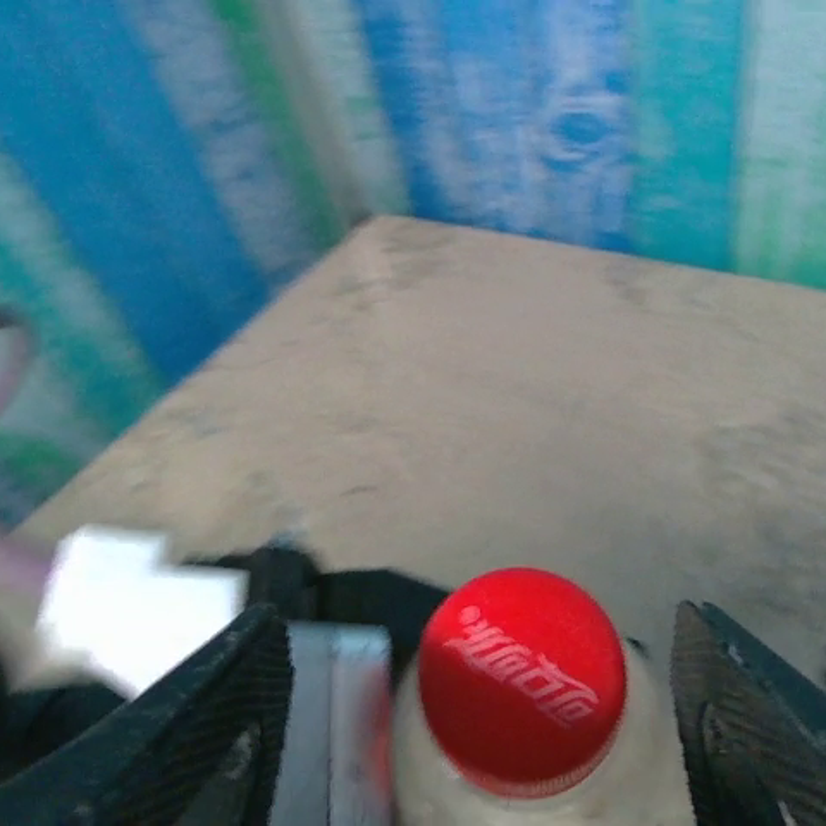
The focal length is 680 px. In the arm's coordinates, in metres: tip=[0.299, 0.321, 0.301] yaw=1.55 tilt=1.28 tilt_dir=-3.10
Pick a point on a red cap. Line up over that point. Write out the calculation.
Red cap: at (523, 654)
Spot straight below the gripper: (482, 638)
Offset right in the image ≈ 0.006 m
Offset up in the image ≈ -0.004 m
Image right, in the arm's axes = (cos(yaw), sin(yaw)) = (cos(1.55), sin(1.55)) = (0.021, 1.000)
Image up, in the arm's axes = (-sin(yaw), cos(yaw)) = (-1.000, 0.021)
Move = offset right × image right + offset up × image up = 0.006 × (0.021, 1.000) + (-0.004) × (-1.000, 0.021) = (0.004, 0.006) m
New position = tip + move = (0.299, 0.321) + (0.004, 0.006) = (0.303, 0.327) m
Length of the move = √(0.004² + 0.006²) = 0.007 m
Lined up before moving (within 0.02 m)? 0.007 < 0.02, so yes
